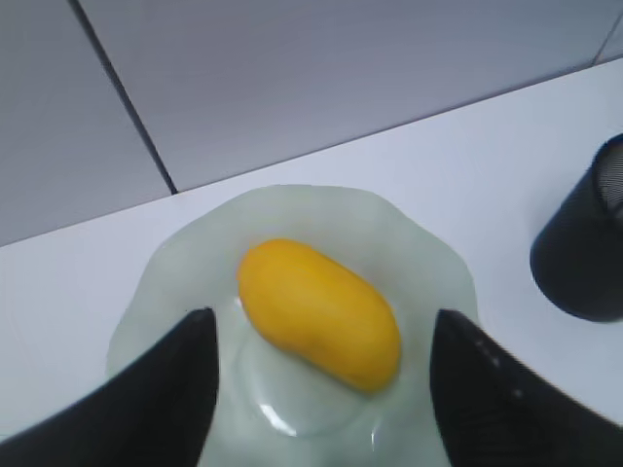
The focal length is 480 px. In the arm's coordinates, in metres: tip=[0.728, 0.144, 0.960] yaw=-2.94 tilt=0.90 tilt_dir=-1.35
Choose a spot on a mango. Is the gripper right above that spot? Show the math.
Mango: pixel (320, 314)
Spot straight below the gripper: (324, 431)
Error right in the image: about -0.002 m
Error up in the image: about 0.050 m
Image right, in the arm's axes = (cos(yaw), sin(yaw)) = (cos(-2.94), sin(-2.94)) = (-0.980, -0.200)
Image up, in the arm's axes = (-sin(yaw), cos(yaw)) = (0.200, -0.980)
Move = error right * image right + error up * image up = -0.002 * (-0.980, -0.200) + 0.050 * (0.200, -0.980) = (0.012, -0.049) m
New position = tip + move = (0.728, 0.144) + (0.012, -0.049) = (0.740, 0.095) m
Distance to move = sqrt(0.012^2 + (-0.049)^2) = 0.050 m
Lined up (within 0.02 m)? 0.050 >= 0.02, so no
